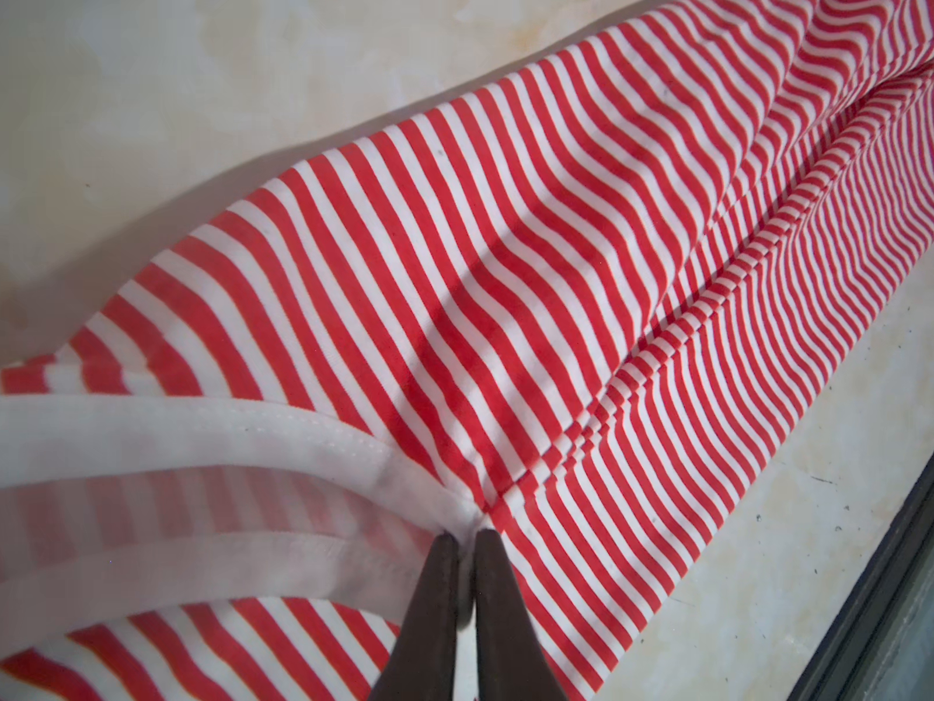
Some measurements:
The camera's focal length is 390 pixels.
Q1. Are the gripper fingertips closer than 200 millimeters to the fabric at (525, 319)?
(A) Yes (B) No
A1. A

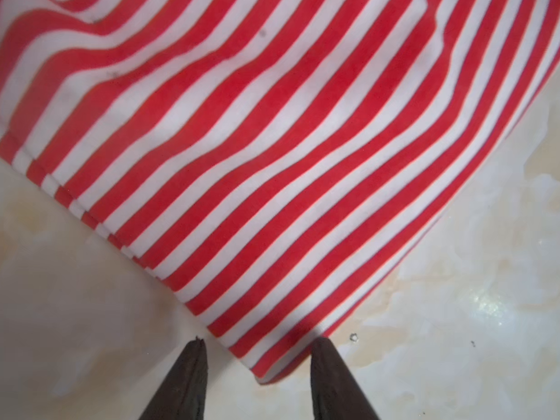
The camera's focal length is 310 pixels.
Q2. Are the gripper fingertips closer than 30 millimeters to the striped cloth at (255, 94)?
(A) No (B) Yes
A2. A

